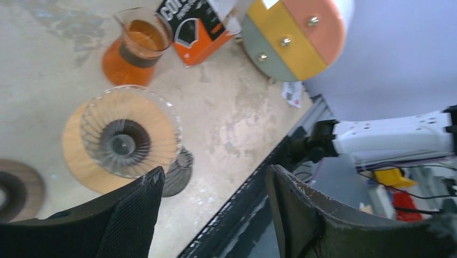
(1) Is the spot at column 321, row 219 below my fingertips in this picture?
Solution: Yes
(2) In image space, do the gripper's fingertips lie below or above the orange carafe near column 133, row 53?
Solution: Below
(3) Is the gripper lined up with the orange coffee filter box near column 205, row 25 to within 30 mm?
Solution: No
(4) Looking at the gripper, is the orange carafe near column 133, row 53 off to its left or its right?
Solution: Left
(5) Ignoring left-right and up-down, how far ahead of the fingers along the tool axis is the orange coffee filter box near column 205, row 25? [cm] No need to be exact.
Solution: 37 cm
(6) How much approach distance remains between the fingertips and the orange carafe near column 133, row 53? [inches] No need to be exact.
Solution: 9 in
